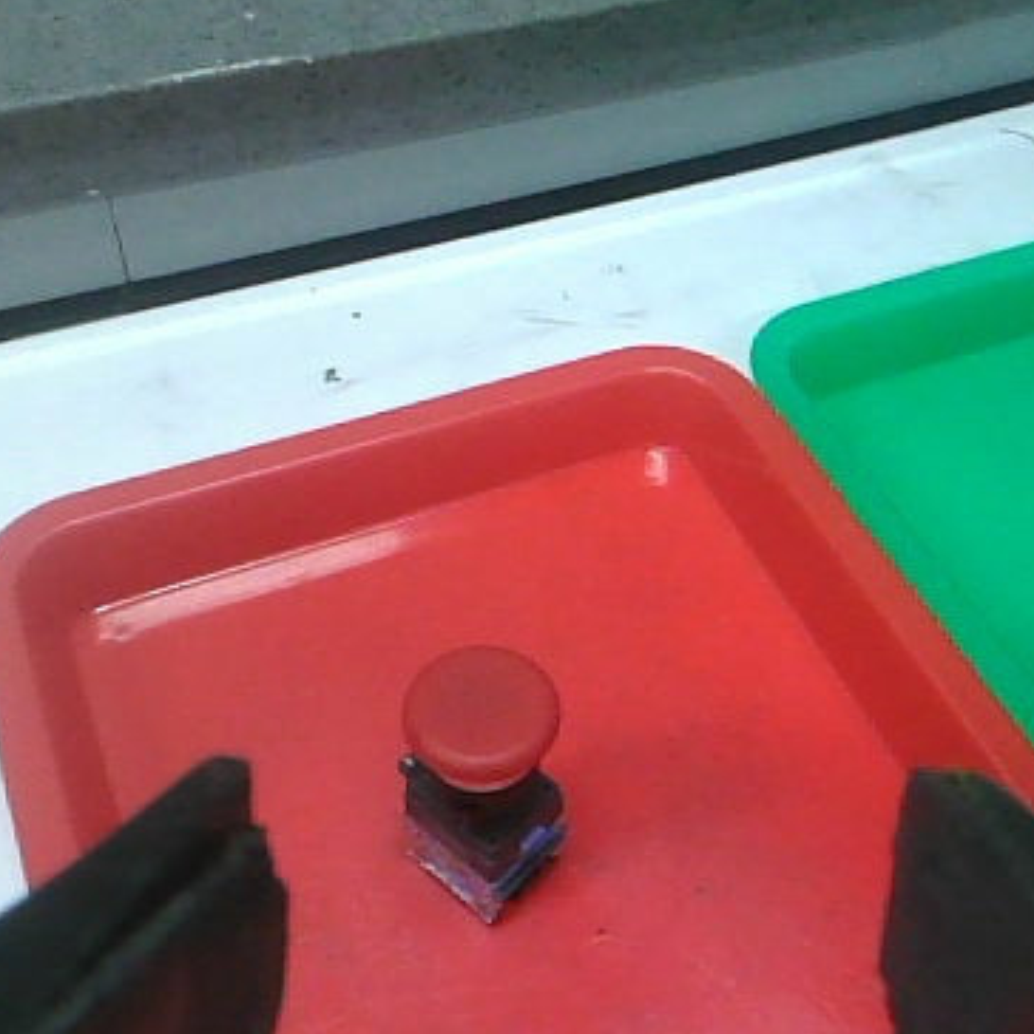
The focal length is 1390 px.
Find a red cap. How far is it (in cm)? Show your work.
Location: (481, 711)
Opposite edges: (428, 661), (533, 766)
Size in pixels = √((533 - 428)² + (766 - 661)²) = 148 px
Actual size ≈ 3.8 cm
Depth = focal length · actual size / size in pixels = 1390 · 3.8 / 148 = 35.7 cm
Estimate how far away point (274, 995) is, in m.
0.108
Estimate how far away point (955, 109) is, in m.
0.663
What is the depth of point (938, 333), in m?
0.535
